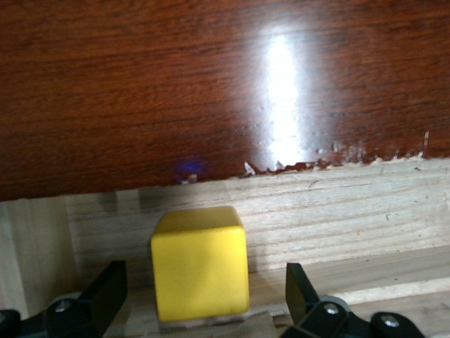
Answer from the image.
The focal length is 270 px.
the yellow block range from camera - 145 millimeters
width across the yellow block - 50 millimeters
